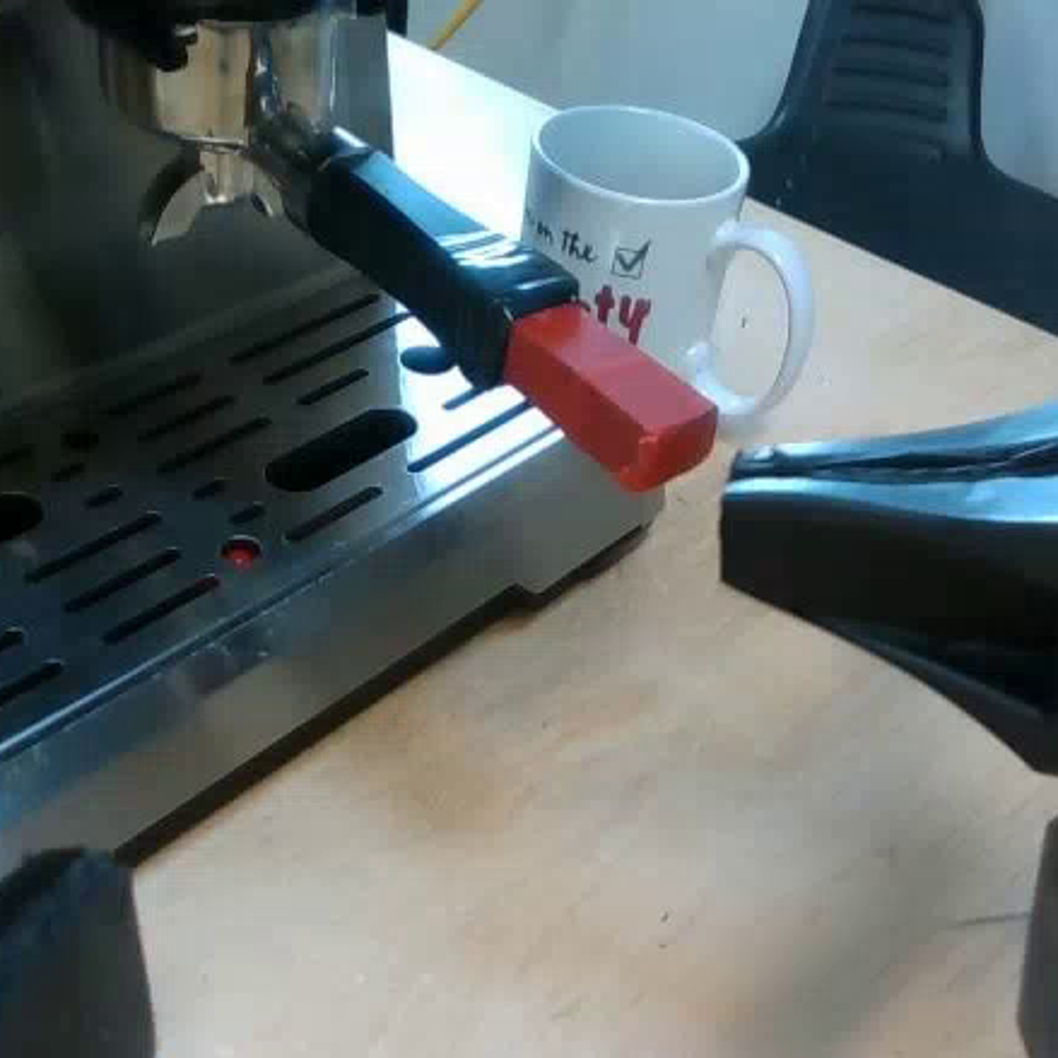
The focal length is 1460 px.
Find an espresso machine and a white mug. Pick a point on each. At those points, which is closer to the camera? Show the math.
Espresso machine: pixel (145, 447), depth ≈ 43.0 cm
White mug: pixel (649, 227), depth ≈ 51.6 cm
Compare the depths: 43.0 < 51.6
Closer: espresso machine
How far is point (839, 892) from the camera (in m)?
0.411
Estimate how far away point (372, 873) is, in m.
0.395
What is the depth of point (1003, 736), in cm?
25.3
